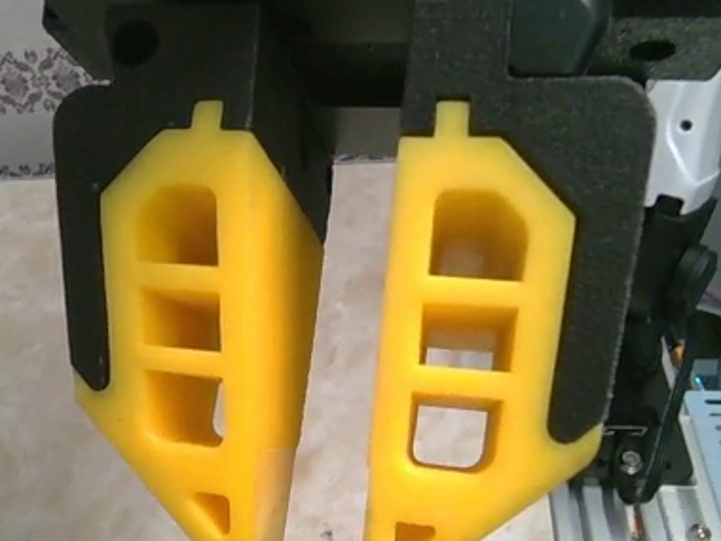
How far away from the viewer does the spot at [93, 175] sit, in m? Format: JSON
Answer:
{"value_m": 0.091}
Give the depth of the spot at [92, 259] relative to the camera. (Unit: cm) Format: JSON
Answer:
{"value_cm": 9.3}
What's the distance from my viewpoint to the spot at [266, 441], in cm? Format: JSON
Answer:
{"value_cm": 9.7}
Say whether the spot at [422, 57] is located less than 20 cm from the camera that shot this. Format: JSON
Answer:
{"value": true}
